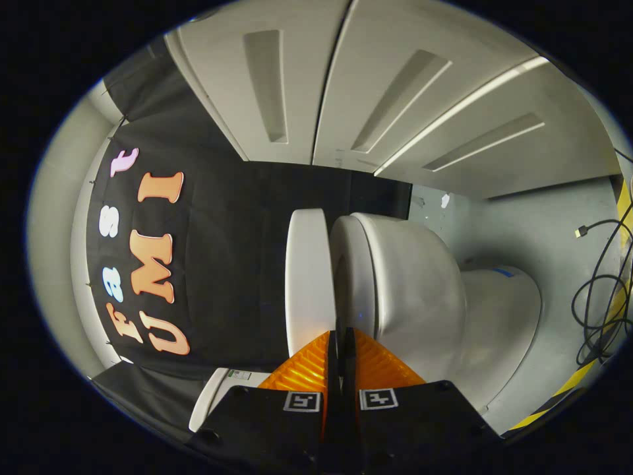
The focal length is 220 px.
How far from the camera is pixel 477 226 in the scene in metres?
0.378

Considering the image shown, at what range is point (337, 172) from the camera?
3.262 feet

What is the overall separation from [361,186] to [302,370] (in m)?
1.013

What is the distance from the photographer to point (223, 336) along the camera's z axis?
102.3 centimetres

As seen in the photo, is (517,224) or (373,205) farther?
(373,205)

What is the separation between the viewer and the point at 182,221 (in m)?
0.944

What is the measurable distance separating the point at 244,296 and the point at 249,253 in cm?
25.5

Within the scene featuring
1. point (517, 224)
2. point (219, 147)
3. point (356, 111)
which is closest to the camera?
point (356, 111)

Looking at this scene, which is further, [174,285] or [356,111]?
[174,285]

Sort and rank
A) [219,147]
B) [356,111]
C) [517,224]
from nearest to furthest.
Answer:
[356,111], [517,224], [219,147]

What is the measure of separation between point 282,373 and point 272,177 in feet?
3.241

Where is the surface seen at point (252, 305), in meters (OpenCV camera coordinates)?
(-0.334, 0.394, 1.027)

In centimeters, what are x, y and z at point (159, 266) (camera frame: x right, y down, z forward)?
(-86.9, 16.3, 94.6)

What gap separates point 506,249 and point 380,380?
38.6cm

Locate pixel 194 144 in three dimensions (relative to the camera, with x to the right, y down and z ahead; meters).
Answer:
(-0.652, -0.555, 0.905)

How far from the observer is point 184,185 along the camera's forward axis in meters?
0.930

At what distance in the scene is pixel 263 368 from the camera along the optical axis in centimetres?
108.4

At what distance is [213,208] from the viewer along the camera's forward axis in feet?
3.144

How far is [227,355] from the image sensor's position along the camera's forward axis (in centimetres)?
104.2

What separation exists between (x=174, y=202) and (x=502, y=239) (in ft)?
4.172

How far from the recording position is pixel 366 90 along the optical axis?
0.137m

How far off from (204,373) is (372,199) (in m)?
1.641

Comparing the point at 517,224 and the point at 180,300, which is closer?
the point at 517,224
